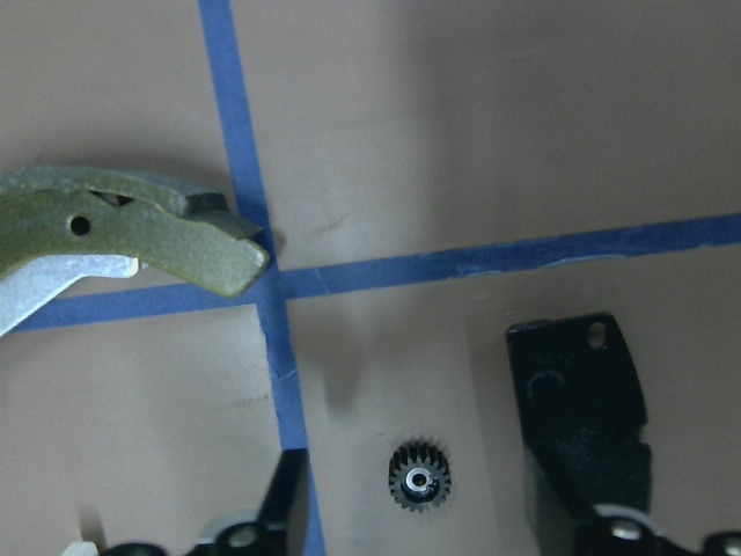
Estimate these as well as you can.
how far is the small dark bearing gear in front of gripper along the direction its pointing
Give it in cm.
2.6
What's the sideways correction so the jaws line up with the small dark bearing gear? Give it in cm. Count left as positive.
-0.3
